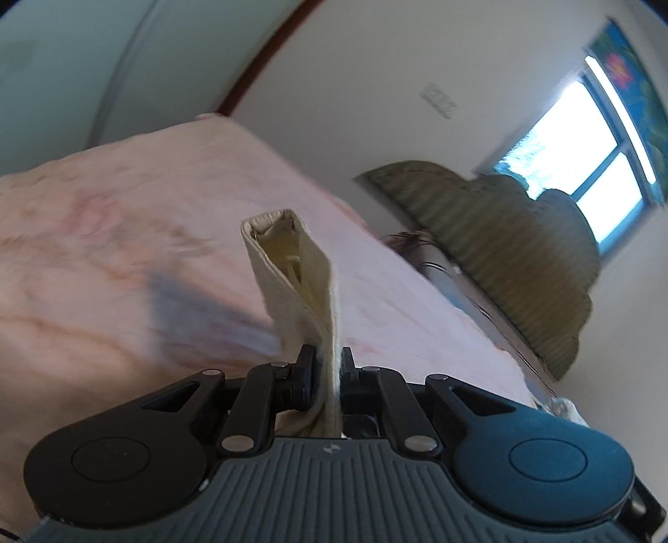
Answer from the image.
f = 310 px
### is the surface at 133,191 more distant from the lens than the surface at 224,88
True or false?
false

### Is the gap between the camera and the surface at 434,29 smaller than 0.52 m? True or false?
false

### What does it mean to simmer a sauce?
Cook it gently just below boiling

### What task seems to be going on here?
Picking up or moving a cloth item

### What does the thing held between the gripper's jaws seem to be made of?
Cream-coloured fabric

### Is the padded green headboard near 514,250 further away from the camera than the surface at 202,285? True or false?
true

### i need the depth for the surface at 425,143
1.37 m

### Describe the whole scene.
A black gripper in the foreground pinches a piece of cream-coloured material in a bedroom. Behind it is a bed with a pale pink patterned cover and a curvy headboard, and the view is tilted. A bright window is set in the white wall at the upper right.

